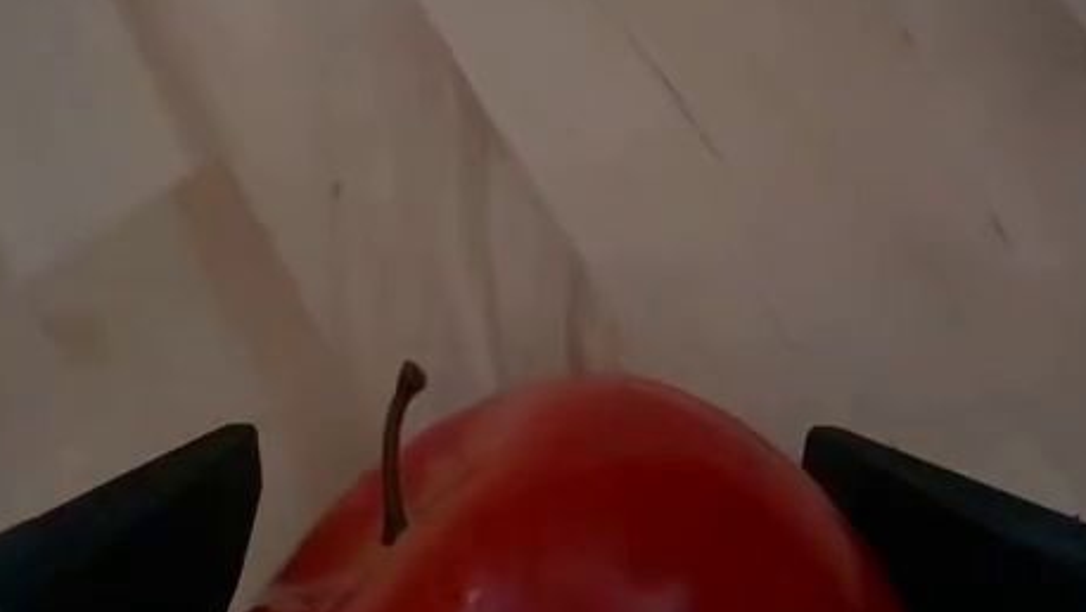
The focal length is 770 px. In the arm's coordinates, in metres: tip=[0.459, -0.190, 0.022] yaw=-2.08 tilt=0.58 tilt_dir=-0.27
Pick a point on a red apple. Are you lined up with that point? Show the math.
Red apple: at (544, 591)
Going straight down, the gripper lands at: (548, 468)
Offset right in the picture ≈ 0.003 m
Offset up in the picture ≈ -0.012 m
Picture right, in the arm's axes = (cos(yaw), sin(yaw)) = (cos(-2.08), sin(-2.08)) = (-0.487, -0.873)
Picture up, in the arm's axes = (-sin(yaw), cos(yaw)) = (0.873, -0.487)
Move = offset right * picture right + offset up * picture up = 0.003 * (-0.487, -0.873) + (-0.012) * (0.873, -0.487) = (-0.012, 0.003) m
Goal = tip + move = (0.459, -0.190) + (-0.012, 0.003) = (0.447, -0.187) m
Length of the move = sqrt((-0.012)^2 + 0.003^2) = 0.012 m
Lined up (within 0.02 m)? 0.012 < 0.02, so yes
